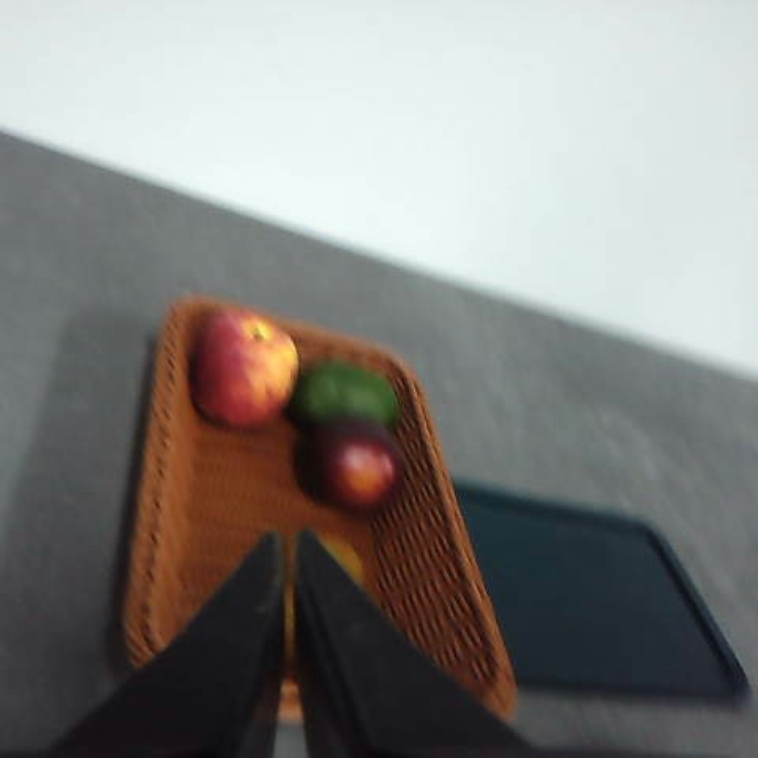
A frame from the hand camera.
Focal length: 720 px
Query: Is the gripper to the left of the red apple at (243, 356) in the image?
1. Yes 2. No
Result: 2.
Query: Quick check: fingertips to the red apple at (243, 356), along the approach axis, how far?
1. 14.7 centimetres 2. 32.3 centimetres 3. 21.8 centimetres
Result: 2.
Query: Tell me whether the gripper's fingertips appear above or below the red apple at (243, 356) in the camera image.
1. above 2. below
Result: 2.
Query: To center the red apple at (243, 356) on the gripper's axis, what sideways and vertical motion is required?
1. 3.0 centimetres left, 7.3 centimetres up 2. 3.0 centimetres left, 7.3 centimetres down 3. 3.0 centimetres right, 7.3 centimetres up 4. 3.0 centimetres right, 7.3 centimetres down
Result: 2.
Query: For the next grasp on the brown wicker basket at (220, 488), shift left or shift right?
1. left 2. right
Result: 1.
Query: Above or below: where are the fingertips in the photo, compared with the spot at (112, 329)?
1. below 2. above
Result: 1.
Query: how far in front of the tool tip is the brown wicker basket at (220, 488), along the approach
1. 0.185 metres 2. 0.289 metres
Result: 2.
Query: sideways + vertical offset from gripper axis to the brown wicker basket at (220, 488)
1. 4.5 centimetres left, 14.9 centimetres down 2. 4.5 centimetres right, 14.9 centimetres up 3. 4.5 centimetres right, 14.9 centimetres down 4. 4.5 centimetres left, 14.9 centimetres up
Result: 1.
